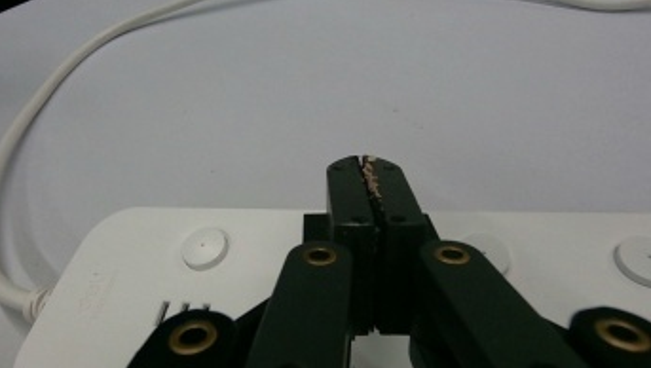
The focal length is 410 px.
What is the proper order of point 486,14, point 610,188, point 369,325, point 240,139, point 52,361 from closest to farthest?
point 369,325
point 52,361
point 610,188
point 240,139
point 486,14

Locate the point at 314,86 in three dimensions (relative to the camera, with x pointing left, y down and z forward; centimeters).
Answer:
(0.7, -5.7, 24.0)

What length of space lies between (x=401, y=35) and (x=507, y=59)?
70 mm

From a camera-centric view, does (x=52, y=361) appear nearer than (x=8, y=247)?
Yes

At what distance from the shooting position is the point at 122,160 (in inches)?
8.42

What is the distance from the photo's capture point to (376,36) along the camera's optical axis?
0.896 feet

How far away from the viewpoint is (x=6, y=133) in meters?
0.233

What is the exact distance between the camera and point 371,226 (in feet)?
0.262

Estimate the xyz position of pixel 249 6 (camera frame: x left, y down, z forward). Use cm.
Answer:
(6.2, -14.4, 33.5)

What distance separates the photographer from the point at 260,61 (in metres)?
0.268

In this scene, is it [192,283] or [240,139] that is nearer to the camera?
[192,283]

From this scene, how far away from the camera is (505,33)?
257 millimetres

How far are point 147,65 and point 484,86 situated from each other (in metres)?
0.220

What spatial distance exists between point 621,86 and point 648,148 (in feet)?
0.157

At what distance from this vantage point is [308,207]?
176 mm

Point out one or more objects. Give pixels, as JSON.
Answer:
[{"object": "strip", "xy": [494, 251]}]

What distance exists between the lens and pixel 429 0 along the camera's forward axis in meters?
0.300

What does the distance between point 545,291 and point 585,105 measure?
0.134 m
